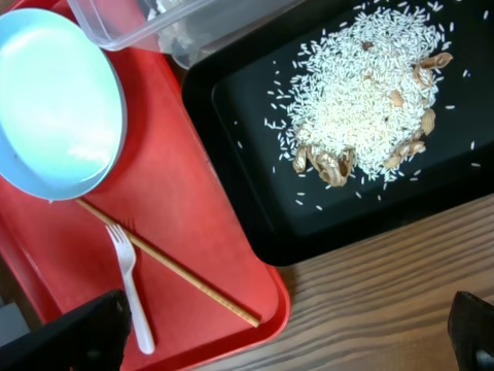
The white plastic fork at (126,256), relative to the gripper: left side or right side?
The answer is left.
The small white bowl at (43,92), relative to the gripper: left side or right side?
The answer is left.
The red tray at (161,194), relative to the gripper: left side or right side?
The answer is left.
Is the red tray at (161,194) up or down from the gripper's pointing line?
It's down.
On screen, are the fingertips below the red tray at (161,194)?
Yes.
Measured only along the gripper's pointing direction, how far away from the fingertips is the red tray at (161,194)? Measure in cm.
23.7 cm.
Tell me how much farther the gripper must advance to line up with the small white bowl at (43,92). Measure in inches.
It's 11.0 in.
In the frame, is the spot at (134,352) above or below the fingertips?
The spot at (134,352) appears below the fingertips in the frame.
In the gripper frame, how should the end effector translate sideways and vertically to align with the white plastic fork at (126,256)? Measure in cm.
You'd move 17.9 cm left and 14.9 cm down.
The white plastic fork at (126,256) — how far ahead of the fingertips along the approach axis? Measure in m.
Around 0.223 m forward.
